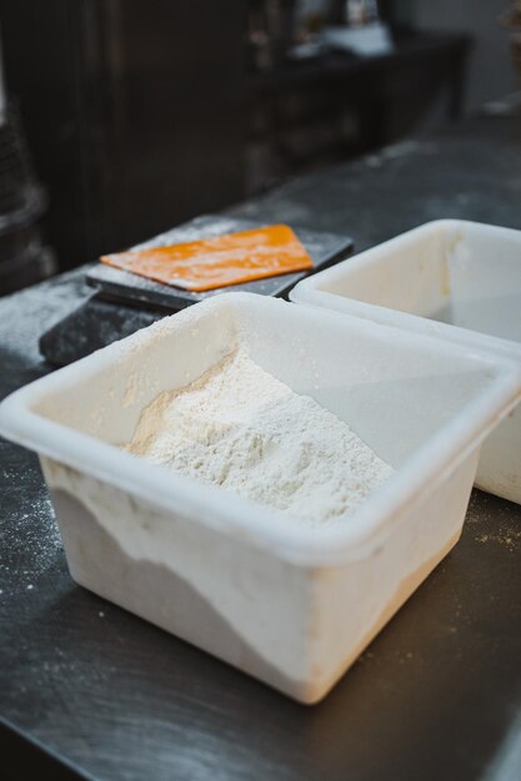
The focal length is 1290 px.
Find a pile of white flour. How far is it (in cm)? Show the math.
Location: (260, 442)
Endpoints: (150, 404), (380, 484)
Apparent size = sqrt((380 - 150)**2 + (484 - 404)**2) = 244 px
Physical size ~ 20.0 cm
Distance from the camera = focal length * physical size / apparent size = 1290 * 20.0 / 244 = 105.7 cm
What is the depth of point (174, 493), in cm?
89.6
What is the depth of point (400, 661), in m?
0.994
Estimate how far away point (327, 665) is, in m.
0.938
